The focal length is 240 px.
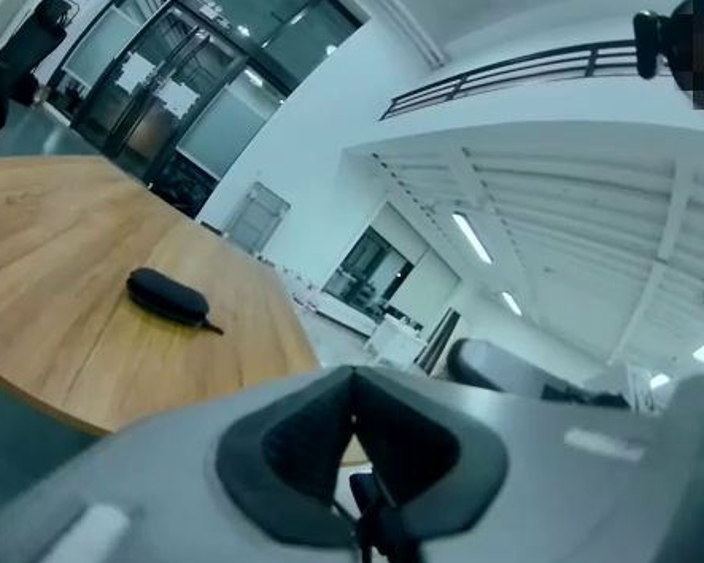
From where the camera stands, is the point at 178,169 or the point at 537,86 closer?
the point at 537,86

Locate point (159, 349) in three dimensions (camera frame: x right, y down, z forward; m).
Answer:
(-0.297, 0.114, 0.311)

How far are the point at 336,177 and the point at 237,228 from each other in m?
1.608

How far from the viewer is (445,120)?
1633 mm

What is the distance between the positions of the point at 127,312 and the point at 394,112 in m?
3.716

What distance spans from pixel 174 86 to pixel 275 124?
161.0 cm

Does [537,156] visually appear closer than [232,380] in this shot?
No

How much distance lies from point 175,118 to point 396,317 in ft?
17.621

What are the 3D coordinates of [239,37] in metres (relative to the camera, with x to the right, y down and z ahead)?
(-1.597, -3.370, 2.110)

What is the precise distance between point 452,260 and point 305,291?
3.144m

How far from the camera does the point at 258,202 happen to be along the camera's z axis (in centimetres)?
298.6

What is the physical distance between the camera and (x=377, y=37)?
102.27 inches

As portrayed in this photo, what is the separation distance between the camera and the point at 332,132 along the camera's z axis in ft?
9.928

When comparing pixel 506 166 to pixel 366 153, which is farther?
pixel 366 153

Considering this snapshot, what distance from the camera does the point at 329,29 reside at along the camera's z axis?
257.5 cm

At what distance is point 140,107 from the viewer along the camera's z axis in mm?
2050

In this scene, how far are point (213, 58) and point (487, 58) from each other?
371.7 cm

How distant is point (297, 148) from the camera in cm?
294.9

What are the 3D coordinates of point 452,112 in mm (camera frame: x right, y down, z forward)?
(859, -1395, 1616)

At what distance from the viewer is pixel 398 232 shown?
4493mm

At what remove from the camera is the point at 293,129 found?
282.5cm

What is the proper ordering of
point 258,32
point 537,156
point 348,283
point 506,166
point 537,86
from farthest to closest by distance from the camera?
point 348,283, point 258,32, point 506,166, point 537,156, point 537,86

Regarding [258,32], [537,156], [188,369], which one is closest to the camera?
[188,369]
